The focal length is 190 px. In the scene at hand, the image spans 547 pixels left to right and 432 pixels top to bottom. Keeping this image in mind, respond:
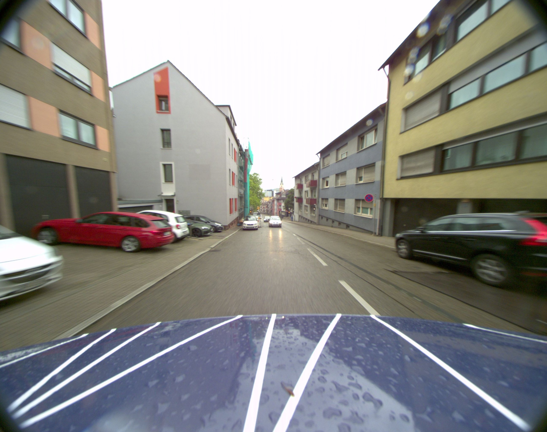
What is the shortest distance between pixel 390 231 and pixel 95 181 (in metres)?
17.9

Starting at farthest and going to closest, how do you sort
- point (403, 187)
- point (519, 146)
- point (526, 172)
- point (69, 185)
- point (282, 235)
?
point (282, 235), point (403, 187), point (69, 185), point (519, 146), point (526, 172)

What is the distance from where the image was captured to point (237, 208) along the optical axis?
26.3 m

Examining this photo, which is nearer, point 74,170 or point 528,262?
point 528,262

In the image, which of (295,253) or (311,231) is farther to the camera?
(311,231)

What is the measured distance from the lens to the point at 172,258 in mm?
7479

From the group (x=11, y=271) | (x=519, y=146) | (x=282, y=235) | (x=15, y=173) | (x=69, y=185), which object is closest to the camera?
(x=11, y=271)

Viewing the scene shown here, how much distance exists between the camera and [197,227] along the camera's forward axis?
13581 mm

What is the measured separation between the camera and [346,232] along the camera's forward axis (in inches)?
676

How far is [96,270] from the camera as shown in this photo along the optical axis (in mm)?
5580

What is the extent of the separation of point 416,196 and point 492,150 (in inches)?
129

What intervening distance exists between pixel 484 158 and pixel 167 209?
73.0 ft

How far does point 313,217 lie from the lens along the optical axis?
3154 centimetres

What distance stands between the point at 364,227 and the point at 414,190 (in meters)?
5.94

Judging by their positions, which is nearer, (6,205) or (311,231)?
(6,205)

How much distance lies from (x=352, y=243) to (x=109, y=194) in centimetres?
1446

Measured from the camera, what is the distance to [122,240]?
7229 millimetres

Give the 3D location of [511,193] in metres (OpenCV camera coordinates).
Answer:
(7.89, -0.83, 6.41)

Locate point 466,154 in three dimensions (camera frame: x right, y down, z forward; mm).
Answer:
(8495, -2836, 8524)

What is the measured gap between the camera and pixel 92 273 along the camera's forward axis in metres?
5.34

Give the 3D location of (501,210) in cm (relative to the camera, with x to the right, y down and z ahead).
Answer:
(838, -27, 711)

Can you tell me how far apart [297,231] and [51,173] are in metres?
15.9

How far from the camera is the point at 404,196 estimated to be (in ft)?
37.2
